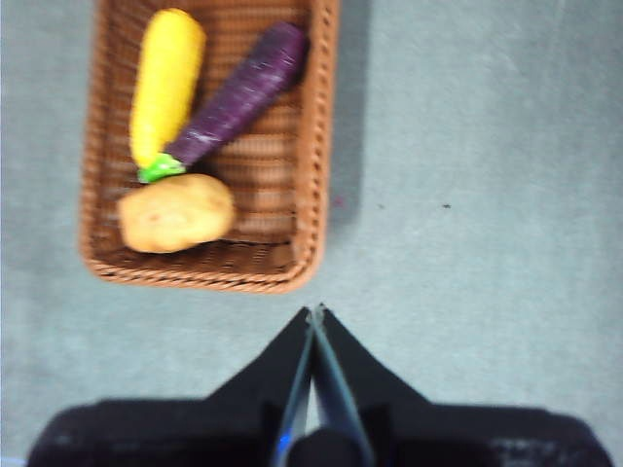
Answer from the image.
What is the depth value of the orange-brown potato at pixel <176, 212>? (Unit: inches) 12.7in
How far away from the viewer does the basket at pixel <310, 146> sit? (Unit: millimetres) 323mm
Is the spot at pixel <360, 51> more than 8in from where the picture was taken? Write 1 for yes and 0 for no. 1
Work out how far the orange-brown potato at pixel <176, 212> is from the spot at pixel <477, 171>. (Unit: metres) 0.241m
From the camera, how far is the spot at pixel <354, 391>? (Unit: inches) 3.3in
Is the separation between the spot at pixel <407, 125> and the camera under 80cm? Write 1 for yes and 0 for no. 1
